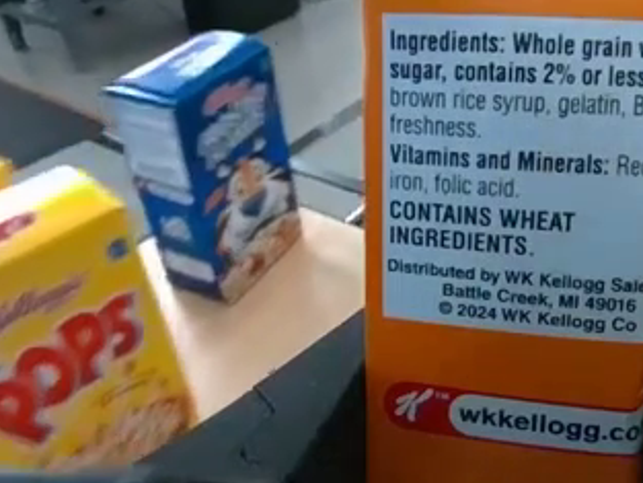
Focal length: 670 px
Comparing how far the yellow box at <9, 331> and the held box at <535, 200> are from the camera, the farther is the yellow box.
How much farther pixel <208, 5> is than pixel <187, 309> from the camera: 324.9 centimetres.
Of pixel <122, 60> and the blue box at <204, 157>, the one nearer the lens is the blue box at <204, 157>.
